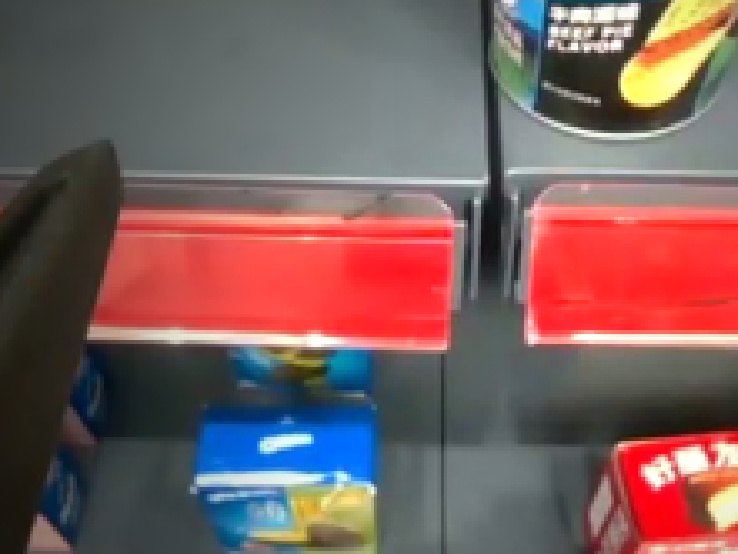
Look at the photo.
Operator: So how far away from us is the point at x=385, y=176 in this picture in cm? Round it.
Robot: 24 cm
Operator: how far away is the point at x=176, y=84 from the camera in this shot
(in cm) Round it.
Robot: 27 cm
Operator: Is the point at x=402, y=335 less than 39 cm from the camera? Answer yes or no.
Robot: yes
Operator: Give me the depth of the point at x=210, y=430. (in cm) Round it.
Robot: 49 cm
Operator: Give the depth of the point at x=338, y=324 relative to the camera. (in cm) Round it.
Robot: 25 cm
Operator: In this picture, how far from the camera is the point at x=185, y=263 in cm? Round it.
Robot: 24 cm
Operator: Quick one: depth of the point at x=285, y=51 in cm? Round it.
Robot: 28 cm
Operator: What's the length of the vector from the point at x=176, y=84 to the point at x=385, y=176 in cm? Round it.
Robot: 8 cm
